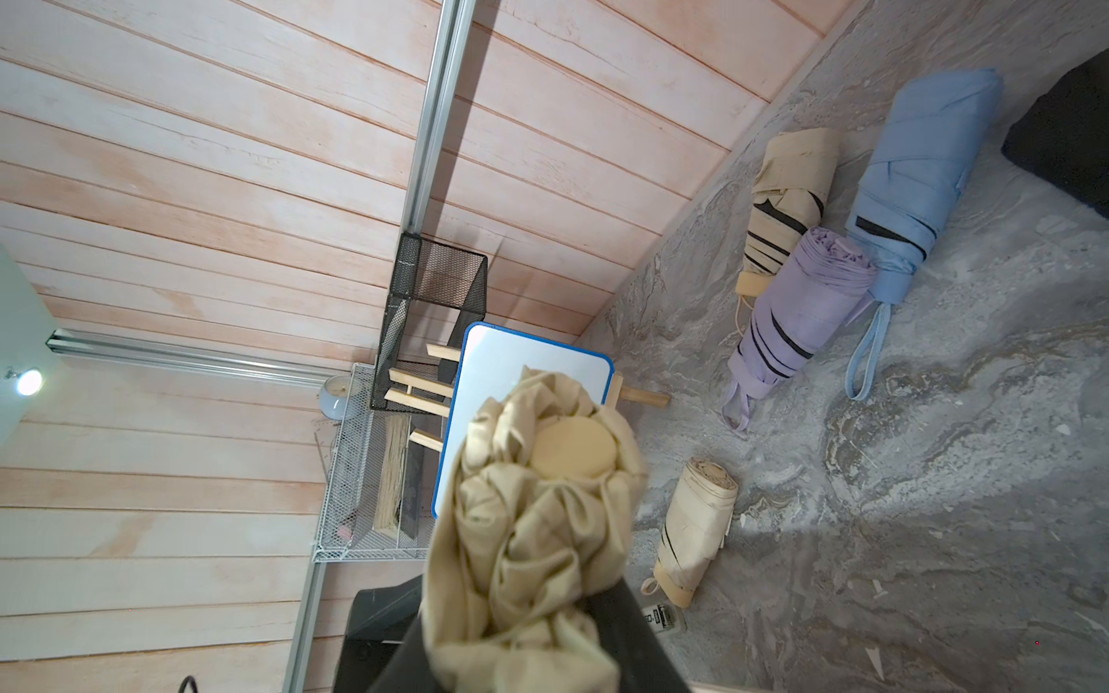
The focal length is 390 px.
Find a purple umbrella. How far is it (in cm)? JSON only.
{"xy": [826, 275], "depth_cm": 31.2}
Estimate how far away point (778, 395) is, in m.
0.40
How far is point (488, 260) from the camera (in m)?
0.68
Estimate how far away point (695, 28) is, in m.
0.41
